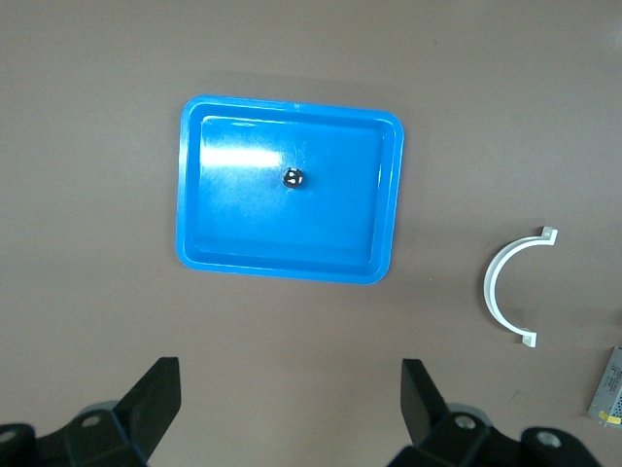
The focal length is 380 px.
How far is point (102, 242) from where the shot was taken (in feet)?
1.994

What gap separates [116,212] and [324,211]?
13.14 inches

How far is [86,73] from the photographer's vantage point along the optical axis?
0.571m

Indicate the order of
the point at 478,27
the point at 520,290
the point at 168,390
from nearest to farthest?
the point at 168,390 < the point at 478,27 < the point at 520,290

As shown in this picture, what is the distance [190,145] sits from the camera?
56.9cm

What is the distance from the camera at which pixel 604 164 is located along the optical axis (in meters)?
0.598

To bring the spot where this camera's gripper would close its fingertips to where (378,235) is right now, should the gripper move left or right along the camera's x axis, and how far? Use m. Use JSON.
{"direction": "right", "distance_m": 0.112}

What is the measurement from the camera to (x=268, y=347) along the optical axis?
2.083 ft

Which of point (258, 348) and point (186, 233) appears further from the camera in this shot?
point (258, 348)

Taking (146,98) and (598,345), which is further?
(598,345)

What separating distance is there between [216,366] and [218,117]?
1.343 feet

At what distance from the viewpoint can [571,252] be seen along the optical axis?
24.29 inches

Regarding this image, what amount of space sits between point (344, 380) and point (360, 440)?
0.384 ft

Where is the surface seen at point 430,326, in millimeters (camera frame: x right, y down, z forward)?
(195, 149, 632)

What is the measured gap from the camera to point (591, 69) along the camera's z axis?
578 mm

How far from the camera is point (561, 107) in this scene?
1.920 ft

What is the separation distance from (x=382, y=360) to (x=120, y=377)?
0.448m

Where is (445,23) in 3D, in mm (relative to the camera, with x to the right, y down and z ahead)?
(200, -324, 567)

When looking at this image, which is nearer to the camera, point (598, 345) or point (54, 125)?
point (54, 125)

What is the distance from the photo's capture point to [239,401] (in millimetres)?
648

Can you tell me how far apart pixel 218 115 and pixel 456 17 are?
39.2cm

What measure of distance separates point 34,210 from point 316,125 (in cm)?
47.1

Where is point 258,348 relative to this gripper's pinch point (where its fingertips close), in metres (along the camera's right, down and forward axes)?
(-0.084, 0.125, 0.471)

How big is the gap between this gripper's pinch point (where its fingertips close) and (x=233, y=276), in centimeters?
46.9

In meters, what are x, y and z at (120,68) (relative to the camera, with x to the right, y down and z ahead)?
(-0.297, -0.259, 0.571)

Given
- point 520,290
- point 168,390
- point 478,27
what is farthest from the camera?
point 520,290

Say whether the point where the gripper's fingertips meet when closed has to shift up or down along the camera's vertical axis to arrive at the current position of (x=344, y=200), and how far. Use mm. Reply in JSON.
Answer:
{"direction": "up", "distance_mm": 121}
